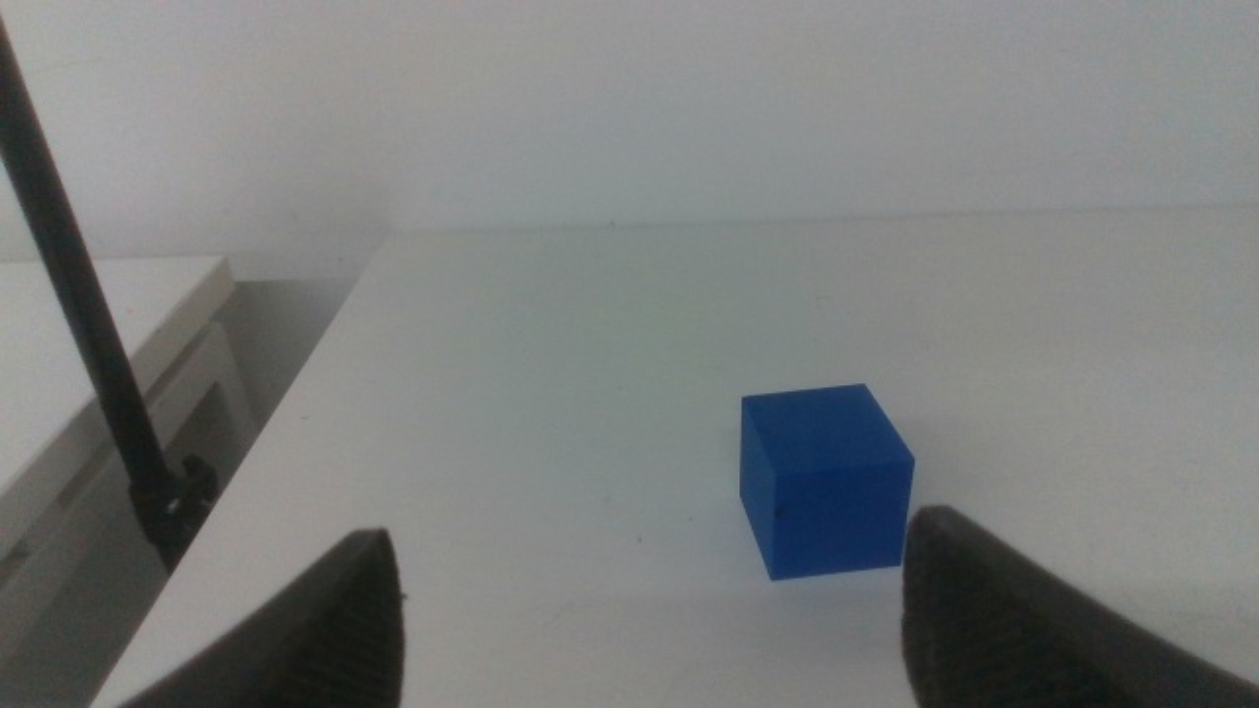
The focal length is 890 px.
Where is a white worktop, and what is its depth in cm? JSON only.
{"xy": [593, 317], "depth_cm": 52.6}
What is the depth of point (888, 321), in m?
0.501
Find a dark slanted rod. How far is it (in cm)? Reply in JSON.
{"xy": [89, 335], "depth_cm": 43.7}
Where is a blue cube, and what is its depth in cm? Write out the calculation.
Location: (827, 478)
Opposite edges: (818, 390), (836, 572)
Apparent size = √((836 − 818)² + (572 − 390)²) = 183 px
Physical size ≈ 6.9 cm
Depth = focal length × physical size / apparent size = 890 × 6.9 / 183 = 33.6 cm
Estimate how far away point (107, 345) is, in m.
0.444
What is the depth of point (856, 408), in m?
0.336
